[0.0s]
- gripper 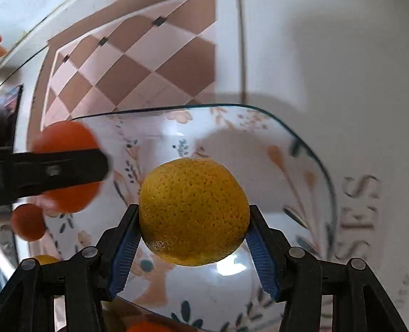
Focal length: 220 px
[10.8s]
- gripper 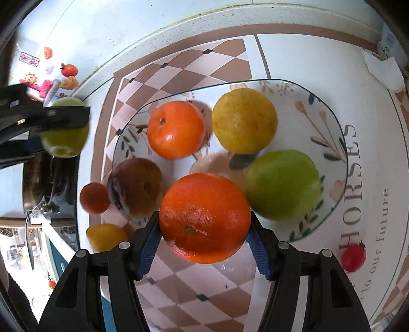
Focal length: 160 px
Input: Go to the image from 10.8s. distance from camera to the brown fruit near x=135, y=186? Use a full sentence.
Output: In camera coordinates, the brown fruit near x=135, y=186 has a depth of 13.4 cm.
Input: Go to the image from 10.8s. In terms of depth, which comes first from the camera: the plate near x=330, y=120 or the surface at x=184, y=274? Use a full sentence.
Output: Of the surface at x=184, y=274 and the plate near x=330, y=120, the one nearer the lens is the plate near x=330, y=120.
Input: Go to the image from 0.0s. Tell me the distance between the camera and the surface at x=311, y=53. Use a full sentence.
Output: The surface at x=311, y=53 appears at a camera distance of 13.2 cm.
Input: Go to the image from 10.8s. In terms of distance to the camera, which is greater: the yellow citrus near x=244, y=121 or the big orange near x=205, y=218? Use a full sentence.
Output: Seen from the camera, of the yellow citrus near x=244, y=121 and the big orange near x=205, y=218 the further one is the yellow citrus.
